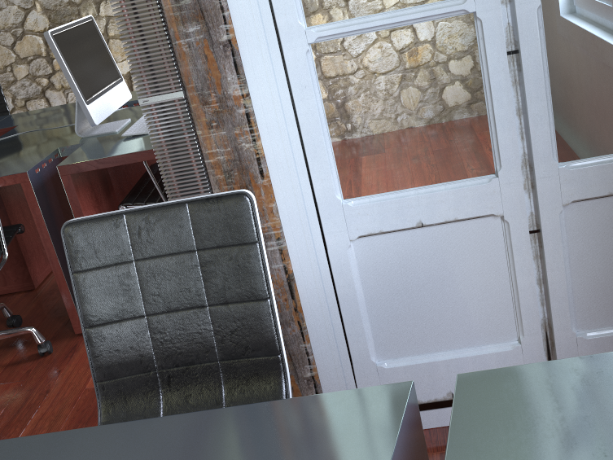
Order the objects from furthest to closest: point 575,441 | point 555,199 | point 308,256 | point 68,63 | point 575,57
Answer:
point 68,63
point 308,256
point 555,199
point 575,57
point 575,441

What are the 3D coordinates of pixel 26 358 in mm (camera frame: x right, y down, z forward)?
(-1127, 513, 3034)

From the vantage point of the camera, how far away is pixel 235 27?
1.68 meters

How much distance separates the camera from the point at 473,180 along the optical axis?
180 cm

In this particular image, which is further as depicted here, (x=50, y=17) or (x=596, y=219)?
(x=50, y=17)

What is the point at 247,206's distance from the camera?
4.97 feet

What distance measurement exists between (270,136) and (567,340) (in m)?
0.97

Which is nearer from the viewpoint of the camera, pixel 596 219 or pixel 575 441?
pixel 575 441

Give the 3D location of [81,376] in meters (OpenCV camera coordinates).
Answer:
(-0.84, 0.54, 2.81)

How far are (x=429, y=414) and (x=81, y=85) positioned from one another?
6.25 ft

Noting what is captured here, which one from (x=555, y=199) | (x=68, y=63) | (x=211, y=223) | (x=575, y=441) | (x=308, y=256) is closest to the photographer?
(x=575, y=441)

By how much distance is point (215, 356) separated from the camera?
1.60 metres

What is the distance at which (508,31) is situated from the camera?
165 centimetres

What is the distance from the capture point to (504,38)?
1.64 m

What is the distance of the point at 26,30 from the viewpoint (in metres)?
4.72

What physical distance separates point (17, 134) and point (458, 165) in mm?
2512

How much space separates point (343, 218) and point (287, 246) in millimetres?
169

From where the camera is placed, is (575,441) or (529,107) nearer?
(575,441)

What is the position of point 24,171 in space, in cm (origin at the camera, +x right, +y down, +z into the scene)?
(-109, -23, 284)

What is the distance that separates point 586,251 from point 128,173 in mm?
2480

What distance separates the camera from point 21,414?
2667 mm

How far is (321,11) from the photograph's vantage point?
1661mm

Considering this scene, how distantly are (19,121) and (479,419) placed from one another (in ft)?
11.1
